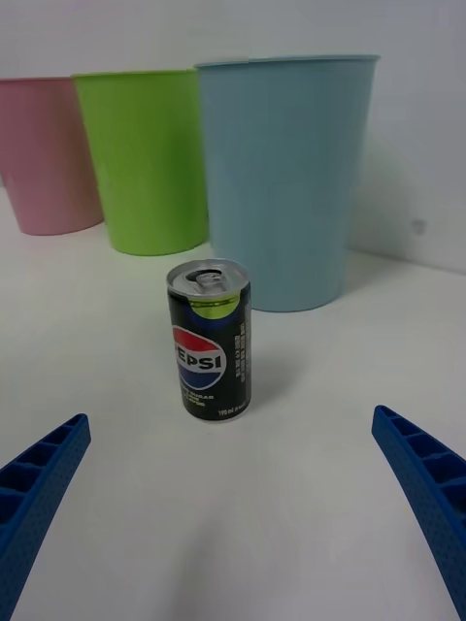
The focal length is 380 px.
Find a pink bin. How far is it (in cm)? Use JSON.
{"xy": [47, 156], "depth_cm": 56.3}
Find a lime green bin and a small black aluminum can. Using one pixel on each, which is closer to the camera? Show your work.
Lime green bin: at (146, 160), depth ~ 46.5 cm
Small black aluminum can: at (210, 339), depth ~ 23.3 cm
Compare the depths: 23.3 < 46.5
Closer to the camera: small black aluminum can
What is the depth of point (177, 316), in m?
0.233
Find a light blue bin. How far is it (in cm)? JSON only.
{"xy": [282, 179], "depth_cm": 32.2}
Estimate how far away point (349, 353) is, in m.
0.332
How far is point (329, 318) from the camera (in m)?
0.381
